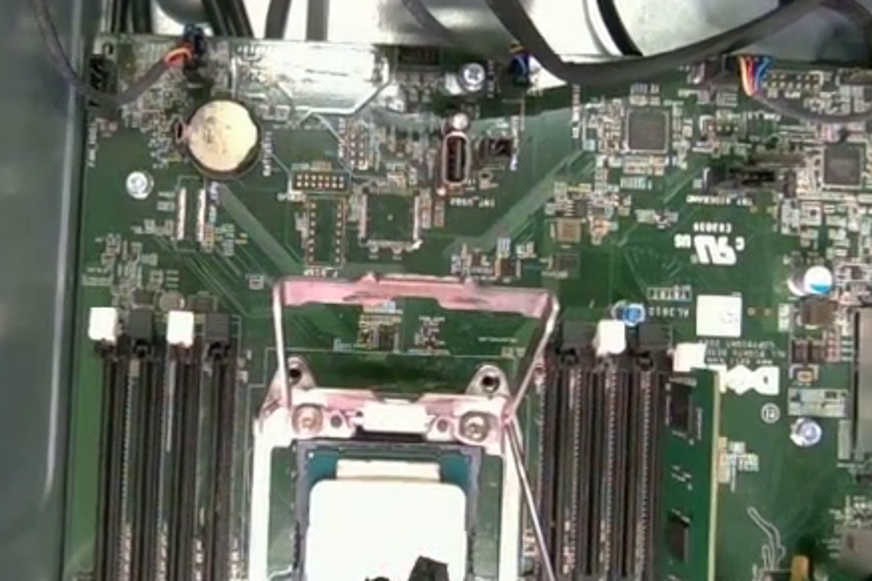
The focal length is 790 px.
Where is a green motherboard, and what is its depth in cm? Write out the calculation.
Position in the image: (703, 240)
Opposite edges: (74, 383), (855, 403)
Apparent size = √((855 − 74)² + (403 − 383)²) = 781 px
Real size ≈ 22.7 cm
Distance from the camera = focal length × real size ÷ apparent size = 790 × 22.7 ÷ 781 = 23.0 cm
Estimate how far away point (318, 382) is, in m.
0.227
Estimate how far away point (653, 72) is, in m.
0.223
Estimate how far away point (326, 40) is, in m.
0.231
